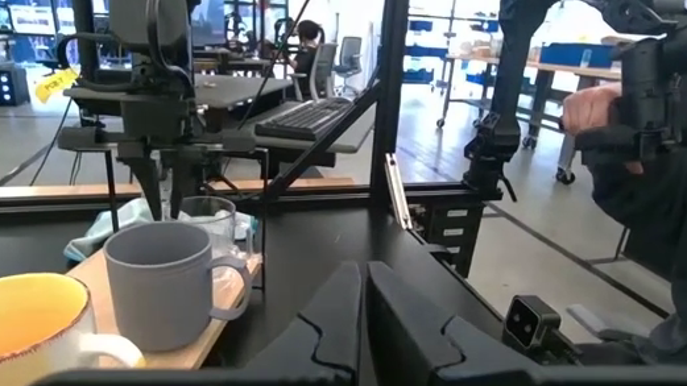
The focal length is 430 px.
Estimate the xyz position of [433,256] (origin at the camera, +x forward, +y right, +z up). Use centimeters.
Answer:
(65.7, 13.6, -9.7)

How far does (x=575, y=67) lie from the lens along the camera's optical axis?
11.404 feet

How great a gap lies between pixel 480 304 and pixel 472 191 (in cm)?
40.5

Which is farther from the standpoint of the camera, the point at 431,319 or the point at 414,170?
the point at 414,170

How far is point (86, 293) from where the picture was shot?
0.254 metres

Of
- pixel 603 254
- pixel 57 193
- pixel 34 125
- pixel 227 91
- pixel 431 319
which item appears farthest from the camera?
pixel 34 125

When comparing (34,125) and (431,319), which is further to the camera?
(34,125)

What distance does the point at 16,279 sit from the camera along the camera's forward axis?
0.853 ft

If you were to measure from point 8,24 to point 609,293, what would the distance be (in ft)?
18.809

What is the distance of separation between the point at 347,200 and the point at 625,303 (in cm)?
196.4

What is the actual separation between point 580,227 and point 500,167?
2465mm

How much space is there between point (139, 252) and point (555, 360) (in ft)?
1.341

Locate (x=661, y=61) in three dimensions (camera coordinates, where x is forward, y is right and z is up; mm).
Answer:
(478, 342, 142)

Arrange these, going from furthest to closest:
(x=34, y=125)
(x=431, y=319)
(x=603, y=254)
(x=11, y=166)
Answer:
(x=34, y=125) > (x=11, y=166) > (x=603, y=254) > (x=431, y=319)

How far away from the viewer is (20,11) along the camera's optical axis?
429.0 cm

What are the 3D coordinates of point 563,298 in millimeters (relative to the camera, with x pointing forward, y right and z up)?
(2136, 1089, -524)

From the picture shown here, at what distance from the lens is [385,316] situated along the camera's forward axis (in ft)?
0.268

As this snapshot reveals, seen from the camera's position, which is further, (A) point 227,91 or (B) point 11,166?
(B) point 11,166

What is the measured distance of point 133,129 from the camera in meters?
0.396

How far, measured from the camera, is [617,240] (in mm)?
2811

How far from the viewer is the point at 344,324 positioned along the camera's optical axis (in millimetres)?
70

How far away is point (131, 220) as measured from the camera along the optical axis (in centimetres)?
57.4

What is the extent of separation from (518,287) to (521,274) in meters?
0.154
